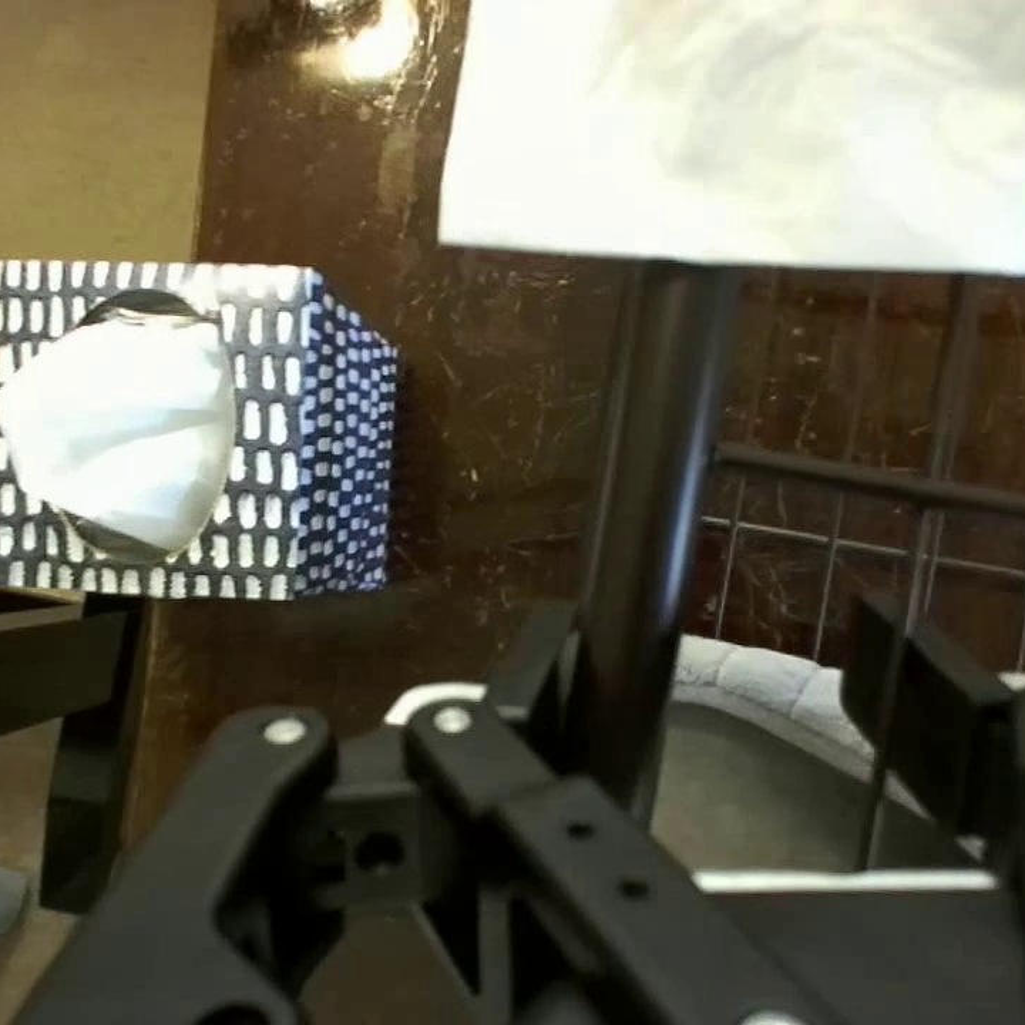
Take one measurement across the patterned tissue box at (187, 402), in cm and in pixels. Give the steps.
Real size ~ 11.1 cm
Edges: (179, 596), (194, 264)
Size in the image = sqrt((194 - 179)**2 + (596 - 264)**2) = 332 px
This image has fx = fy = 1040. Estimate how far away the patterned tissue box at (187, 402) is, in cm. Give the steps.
Depth = focal length * real size / size in the image = 1040 * 11.1 / 332 = 34.8 cm
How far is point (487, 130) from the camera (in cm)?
14.2
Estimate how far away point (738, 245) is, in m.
0.137
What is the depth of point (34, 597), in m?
1.191
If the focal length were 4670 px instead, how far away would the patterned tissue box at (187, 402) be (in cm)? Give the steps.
Depth = focal length * real size / size in the image = 4670 * 11.1 / 332 = 156.1 cm
